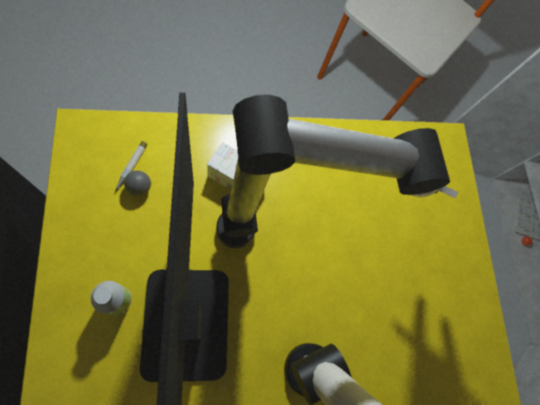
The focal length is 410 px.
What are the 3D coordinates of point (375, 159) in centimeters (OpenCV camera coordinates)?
(13.2, -5.3, 51.1)

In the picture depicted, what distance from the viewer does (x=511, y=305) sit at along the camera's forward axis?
1780mm

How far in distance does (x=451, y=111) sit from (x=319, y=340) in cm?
160.7

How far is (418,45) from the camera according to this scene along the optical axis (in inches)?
61.04

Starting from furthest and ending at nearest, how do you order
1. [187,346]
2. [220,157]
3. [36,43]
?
[36,43]
[220,157]
[187,346]

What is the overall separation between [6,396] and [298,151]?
130.5 cm

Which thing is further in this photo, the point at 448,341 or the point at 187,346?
the point at 448,341

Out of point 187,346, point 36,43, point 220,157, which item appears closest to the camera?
point 187,346

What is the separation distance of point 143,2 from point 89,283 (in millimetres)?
1607

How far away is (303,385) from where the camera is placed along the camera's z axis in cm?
72.6

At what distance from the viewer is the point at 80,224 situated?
34.72 inches

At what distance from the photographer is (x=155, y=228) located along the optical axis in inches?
35.52

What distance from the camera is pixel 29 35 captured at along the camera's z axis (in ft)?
6.03

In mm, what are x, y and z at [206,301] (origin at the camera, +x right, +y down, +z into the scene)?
(-133, 208, 861)

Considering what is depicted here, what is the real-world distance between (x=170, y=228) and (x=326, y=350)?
1.417 ft

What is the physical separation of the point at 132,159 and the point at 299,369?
1.872 ft

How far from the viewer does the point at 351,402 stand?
593 mm

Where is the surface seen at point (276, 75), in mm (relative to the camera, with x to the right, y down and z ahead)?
(31, -608, 1961)

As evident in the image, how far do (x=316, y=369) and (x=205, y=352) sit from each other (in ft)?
0.79

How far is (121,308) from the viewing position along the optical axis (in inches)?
30.95

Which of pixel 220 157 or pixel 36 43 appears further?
pixel 36 43

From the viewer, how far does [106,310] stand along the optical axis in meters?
0.75
